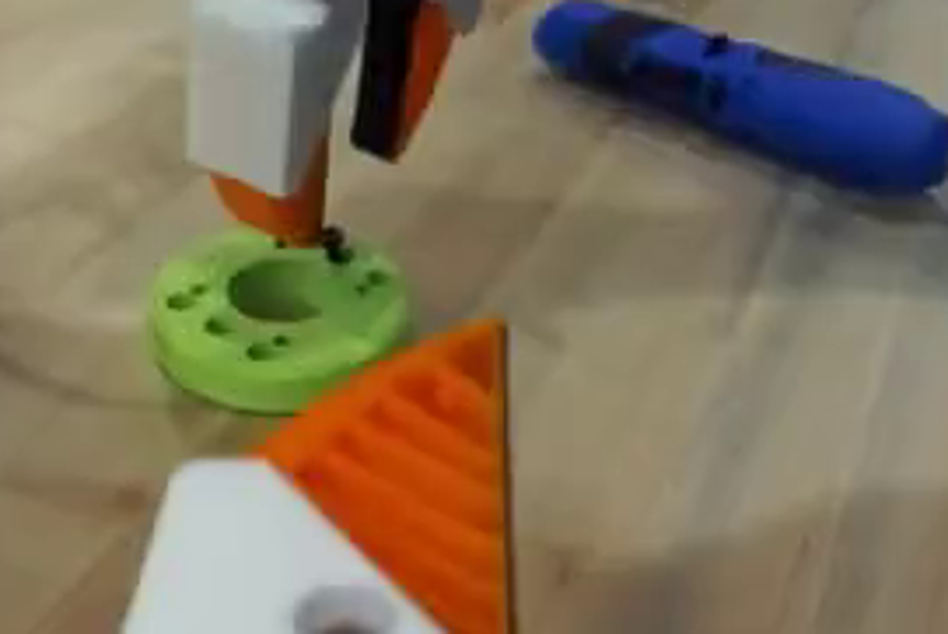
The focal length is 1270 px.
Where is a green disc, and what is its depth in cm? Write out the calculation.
Pixel: (274, 320)
Edges: (148, 322), (407, 322)
Size in the image = 407 − 148 = 259 px
True size ≈ 8.5 cm
Depth = focal length × true size ÷ size in the image = 1270 × 8.5 ÷ 259 = 41.7 cm
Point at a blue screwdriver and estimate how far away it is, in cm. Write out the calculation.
Pixel: (841, 127)
Edges: (754, 149), (785, 56)
Size in the image = √((785 − 754)² + (149 − 56)²) = 98 px
True size ≈ 4.3 cm
Depth = focal length × true size ÷ size in the image = 1270 × 4.3 ÷ 98 = 55.7 cm
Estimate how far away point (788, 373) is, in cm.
45.8
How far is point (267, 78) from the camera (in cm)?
36.6
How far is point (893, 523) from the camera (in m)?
0.402
